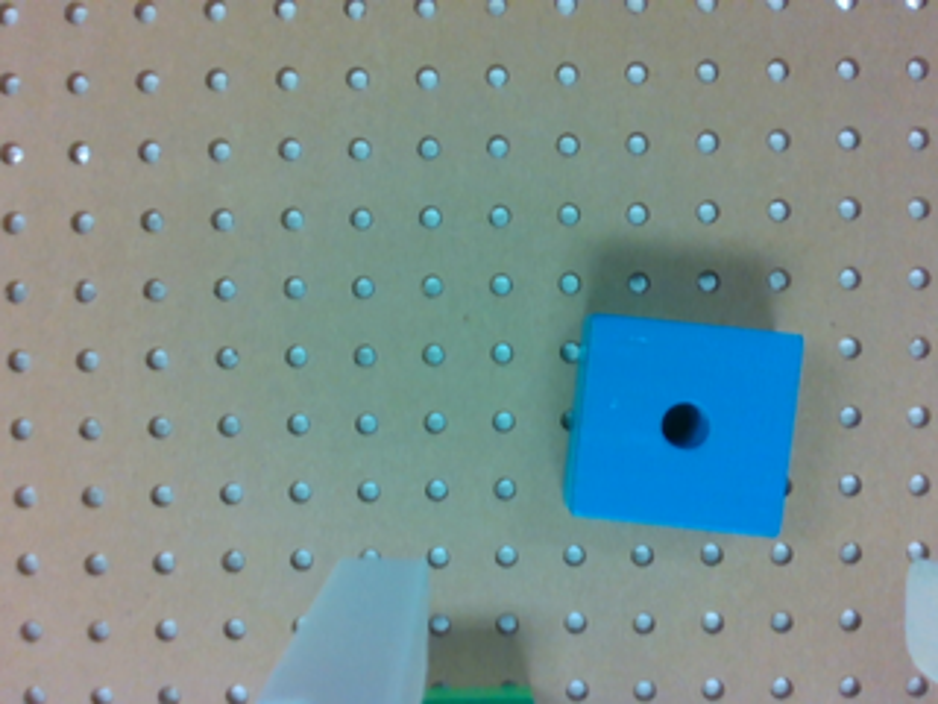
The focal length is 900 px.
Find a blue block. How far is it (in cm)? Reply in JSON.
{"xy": [684, 409], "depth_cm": 31.1}
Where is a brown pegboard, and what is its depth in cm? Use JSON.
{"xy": [666, 664], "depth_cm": 32.8}
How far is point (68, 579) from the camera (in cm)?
32.7
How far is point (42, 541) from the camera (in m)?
0.327
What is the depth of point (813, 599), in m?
0.327
